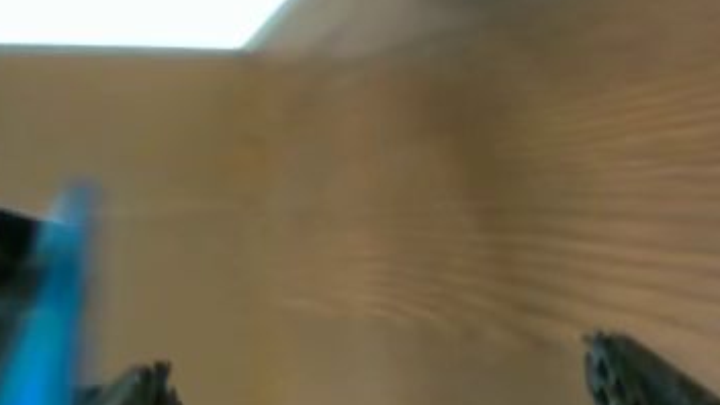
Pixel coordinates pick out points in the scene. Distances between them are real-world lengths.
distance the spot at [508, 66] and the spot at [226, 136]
59.6 cm
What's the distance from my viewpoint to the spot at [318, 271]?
70.3 cm
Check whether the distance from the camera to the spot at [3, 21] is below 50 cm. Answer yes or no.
no
